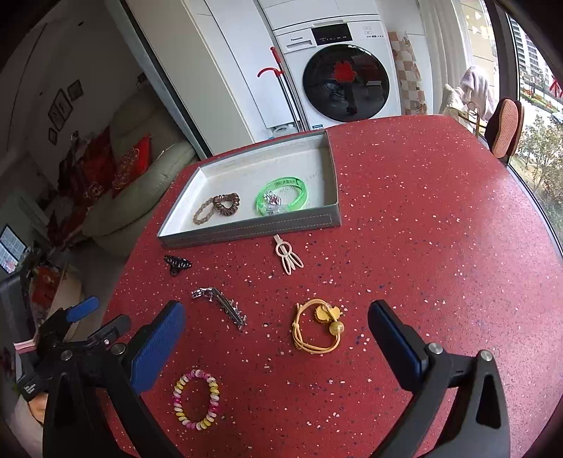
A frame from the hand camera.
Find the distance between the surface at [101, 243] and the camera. 118.5 centimeters from the camera.
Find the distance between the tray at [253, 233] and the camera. 28.5 centimeters from the camera.
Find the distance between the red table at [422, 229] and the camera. 20.9 centimeters from the camera.
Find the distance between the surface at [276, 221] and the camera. 26.3 centimeters from the camera.
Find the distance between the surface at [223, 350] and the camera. 20.6 centimeters from the camera.
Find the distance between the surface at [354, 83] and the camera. 90.7 centimeters from the camera.
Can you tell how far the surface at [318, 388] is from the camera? Looks like 15.4 centimeters.
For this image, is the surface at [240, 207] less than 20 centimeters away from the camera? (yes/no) no
